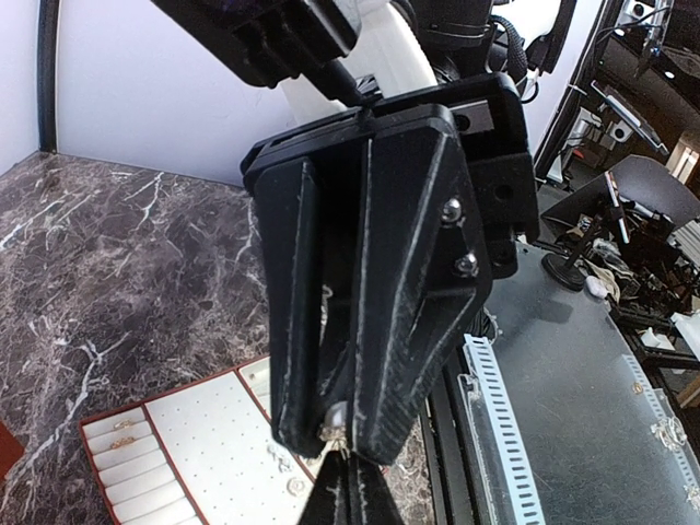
Say how far the slotted tray seen at column 208, row 438 is from the surface at column 131, row 153. Report lengths in centimeters. Tell me briefly. -> About 62.3 cm.
Say how far the surface at column 35, row 224 is from the mixed jewelry seen at column 120, row 426. Report lengths in centimeters. Tell me briefly. -> About 35.6 cm.
Say how far the surface at column 605, row 351 is from the surface at column 505, row 323. Report lengths in centimeters. Tell me briefly. -> About 22.9 cm.
Say how far the surface at column 100, row 71 is from the surface at column 357, row 123. Report lengths in centimeters. Tell me briefly. -> About 72.2 cm.
Camera-to-mixed jewelry seen at column 120, row 426 range? Report lengths in centimeters. Answer in a sentence. -> The camera is 24.6 cm from the mixed jewelry seen at column 120, row 426.
For the surface at column 505, row 323 and the slotted tray seen at column 208, row 438, whose distance to the camera is larger? Tell me briefly. -> The surface at column 505, row 323, I'd say.
camera to the surface at column 357, row 123 distance pls
Report lengths in centimeters. Tell me briefly. -> Around 10.5 cm.
Which is farther away in this picture, the surface at column 100, row 71 or the surface at column 131, row 153? Answer in a sentence. -> The surface at column 131, row 153 is further.
